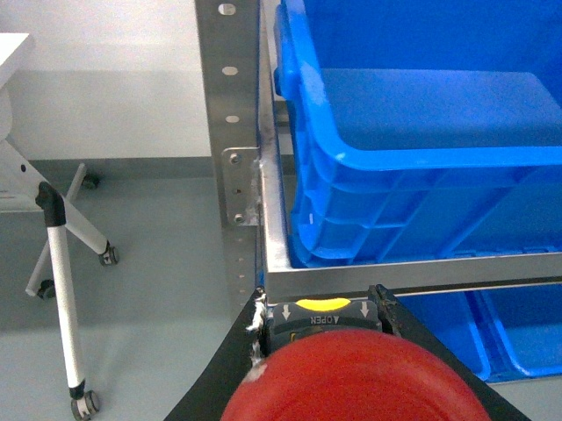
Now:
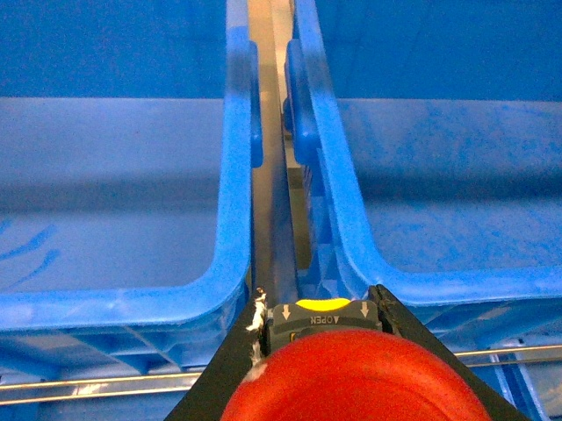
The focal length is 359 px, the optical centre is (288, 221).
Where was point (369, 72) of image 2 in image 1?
[346, 43]
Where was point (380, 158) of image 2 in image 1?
[356, 117]
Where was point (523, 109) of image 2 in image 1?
[481, 79]
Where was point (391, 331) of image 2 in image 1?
on the gripper
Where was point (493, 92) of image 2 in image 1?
[455, 64]
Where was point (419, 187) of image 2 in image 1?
[389, 140]
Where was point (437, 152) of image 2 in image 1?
[405, 113]
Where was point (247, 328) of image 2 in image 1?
on the gripper
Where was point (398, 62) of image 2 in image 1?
[371, 34]
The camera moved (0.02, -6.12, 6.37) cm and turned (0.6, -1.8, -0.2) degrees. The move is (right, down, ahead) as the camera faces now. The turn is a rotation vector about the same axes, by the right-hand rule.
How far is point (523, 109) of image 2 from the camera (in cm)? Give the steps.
Same point in image 1: (481, 79)
Lens distortion: small
With the camera's turn undone = (481, 79) rotated by (-0.6, 1.8, 0.2) degrees = (495, 82)
Disparity in x = 495 - 523 = -28 px
Pixels from centre = 495 - 288 = 207 px
Depth = (focal length · move right - pixels from centre · move ahead) / disparity = (359 · 0.02 - 207 · 6.37) / (-28) = (7.18 - 1318.59) / (-28) = -1311.41 / (-28) = 46.8 cm
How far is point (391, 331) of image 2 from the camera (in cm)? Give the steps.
Same point in image 1: it moves with the camera, so can't triangulate
Depth by eye ≈ 8.1 cm
